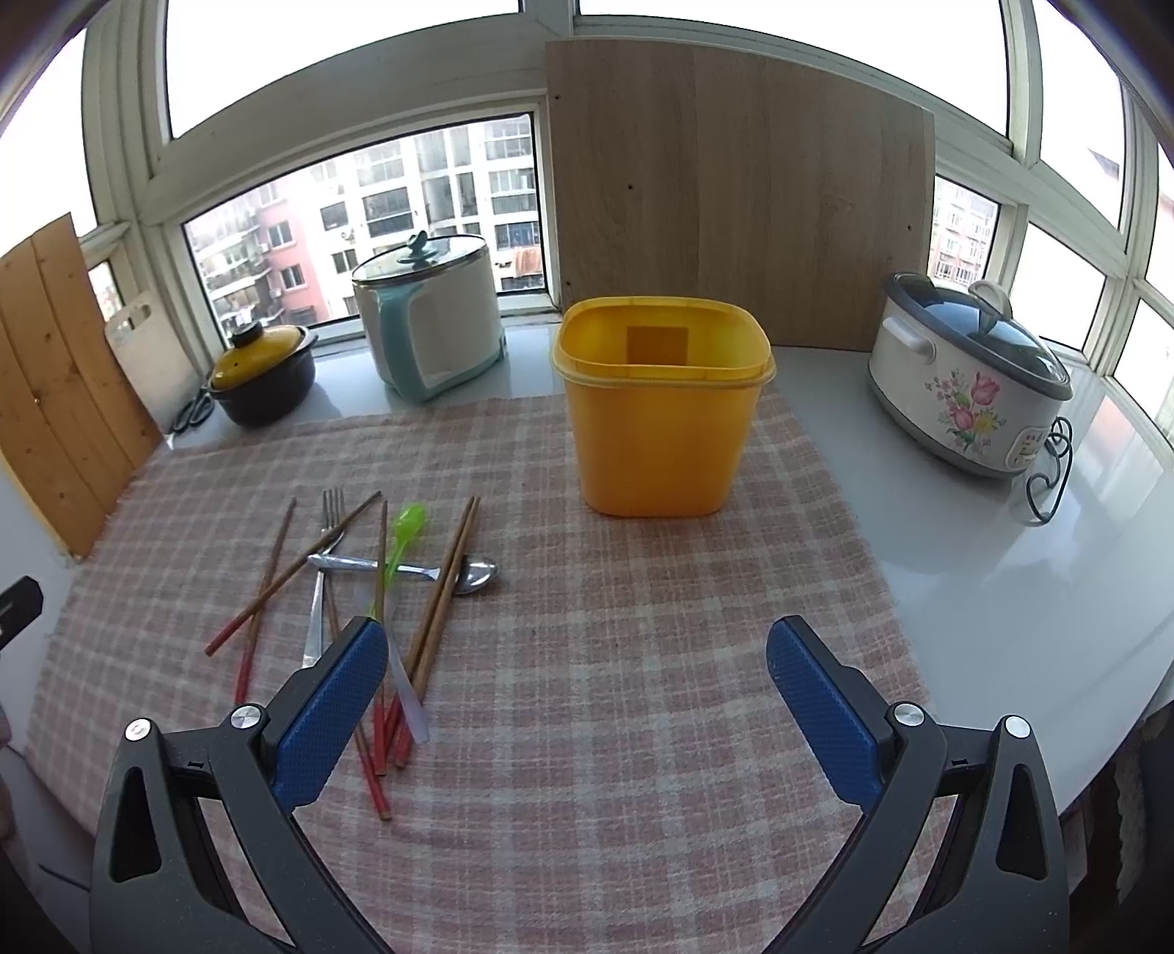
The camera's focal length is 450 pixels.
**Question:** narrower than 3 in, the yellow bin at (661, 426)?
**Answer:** No

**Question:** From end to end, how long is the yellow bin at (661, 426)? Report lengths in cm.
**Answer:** Roughly 17.4 cm.

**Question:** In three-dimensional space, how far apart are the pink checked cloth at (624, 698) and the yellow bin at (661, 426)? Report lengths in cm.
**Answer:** It comes to 17.1 cm.

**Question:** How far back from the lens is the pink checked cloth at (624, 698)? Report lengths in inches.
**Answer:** Somewhere near 10.0 in.

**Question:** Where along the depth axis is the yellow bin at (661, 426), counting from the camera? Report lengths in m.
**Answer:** That's 0.279 m.

